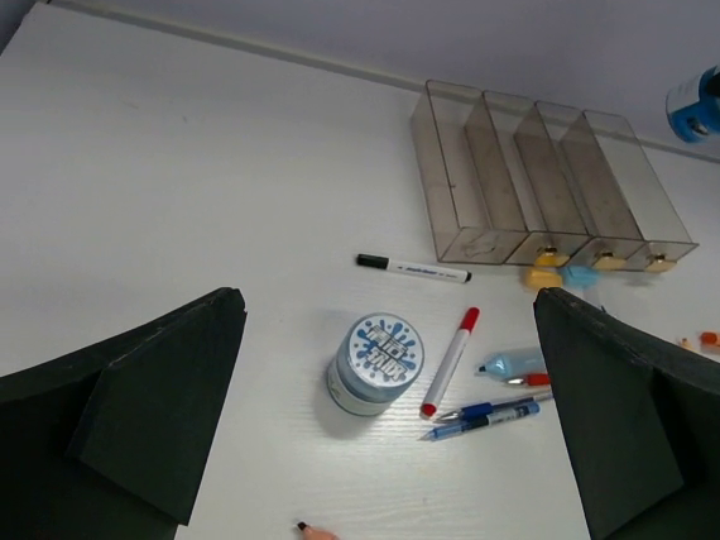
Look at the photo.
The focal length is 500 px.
I want to know the distance between the gripper fingertips and the dark blue pen at x=478, y=410. A rough figure will do. Answer in a sentence. -> The dark blue pen at x=478, y=410 sits 325 mm from the gripper's fingertips.
Does the end effector have to travel left to line up with the red marker at x=450, y=362? Return a boolean. -> False
So how far away from us is the red marker at x=450, y=362 in this picture? A rough figure will do. Answer in a sentence. -> The distance from the camera to the red marker at x=450, y=362 is 457 mm.
